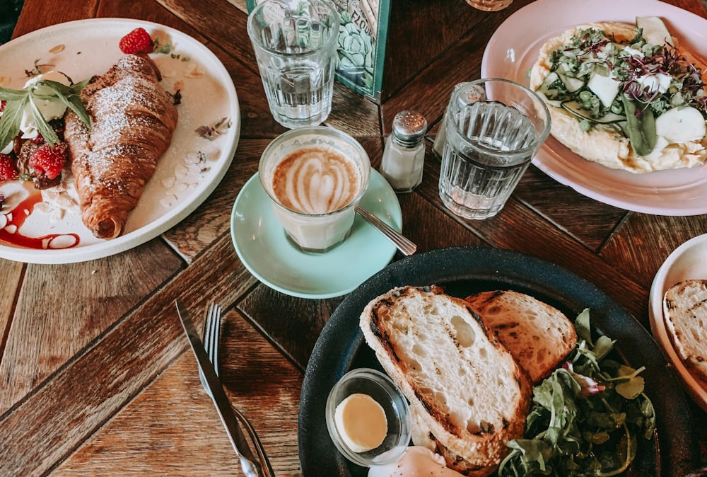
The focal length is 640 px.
Along the viewing direction, how far away is the surface at (x=679, y=157) (millimeters)? Just the number. -> 560
Of the grilled sourdough slice at (x=449, y=375) and the glass of water at (x=488, y=144), which lies nearer to the camera? -> grilled sourdough slice
Which of the teal saucer at (x=312, y=267) and the dinner knife at (x=220, y=399) is at the front, depth-wise? -> dinner knife
Measure how far the croissant at (x=118, y=141) and the teal saucer at (x=312, y=267) are from each other. Measure in millimeters. Just the number. -> 216
Who is nearer to the camera, the surface at (x=221, y=335) or the croissant at (x=118, y=141)? -> surface at (x=221, y=335)
which one is more distant the surface at (x=37, y=133) or the dinner fork at (x=213, y=357) -> surface at (x=37, y=133)
Range to the surface at (x=440, y=236) (millimeters)? Just the number. -> 555
The dinner fork at (x=213, y=357) from the dinner knife at (x=220, y=399), distance (millimeters)? Just the number. -> 50
